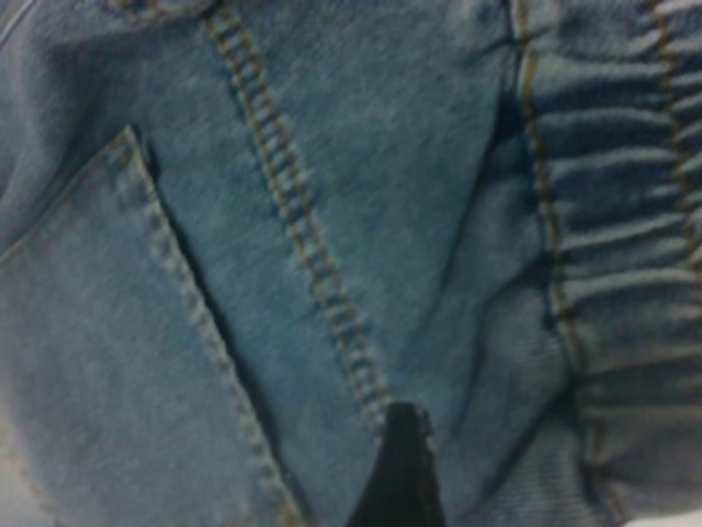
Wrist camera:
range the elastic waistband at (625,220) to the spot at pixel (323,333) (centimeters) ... 7.8
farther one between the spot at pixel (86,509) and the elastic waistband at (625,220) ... spot at pixel (86,509)
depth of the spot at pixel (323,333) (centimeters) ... 17.4
